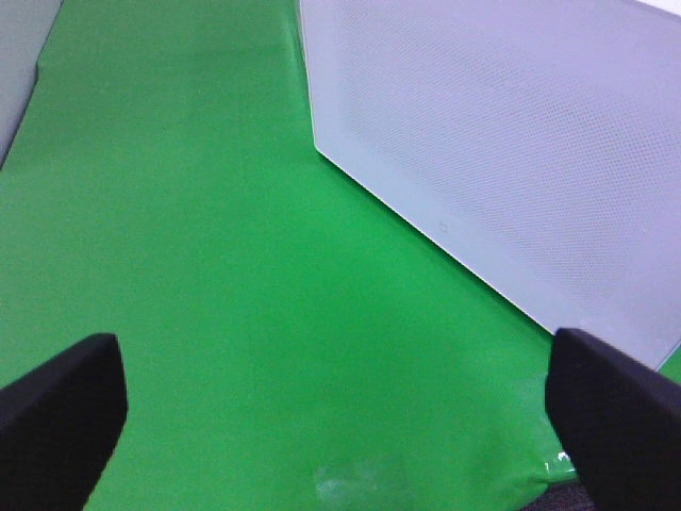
### In this photo, does the point at (475, 50) lie less than 14 cm from the point the shot was taken from? Format: JSON
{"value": false}

### Report the depth value at the point at (585, 46). Report lengths in centimeters. Format: JSON
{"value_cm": 24.3}

### So how far away from us is the point at (368, 145) in this picture? Report lengths in centimeters. Format: JSON
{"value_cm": 45.3}

### the depth at the point at (503, 161)? Report lengths in centimeters. Format: JSON
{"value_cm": 32.4}

